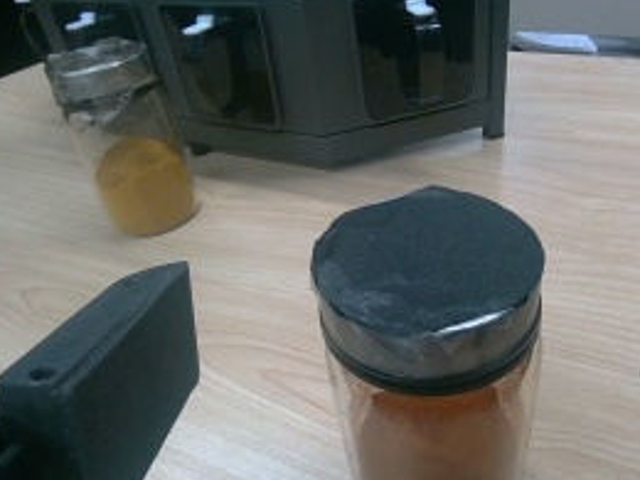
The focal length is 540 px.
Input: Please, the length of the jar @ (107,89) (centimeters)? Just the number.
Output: 11
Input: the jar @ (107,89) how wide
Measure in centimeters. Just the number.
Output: 5
